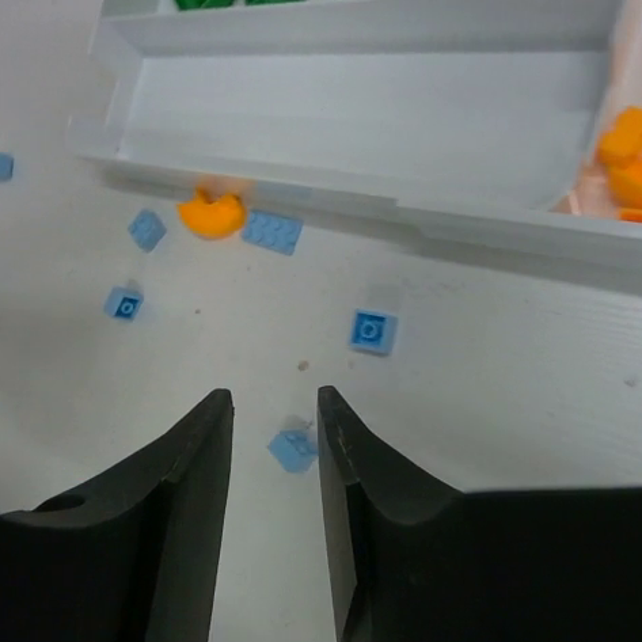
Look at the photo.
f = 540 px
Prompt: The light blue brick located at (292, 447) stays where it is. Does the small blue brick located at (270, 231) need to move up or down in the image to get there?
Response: down

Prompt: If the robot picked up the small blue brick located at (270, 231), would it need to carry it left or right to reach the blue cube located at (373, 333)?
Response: right

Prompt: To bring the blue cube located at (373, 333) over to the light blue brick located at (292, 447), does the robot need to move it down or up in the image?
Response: down

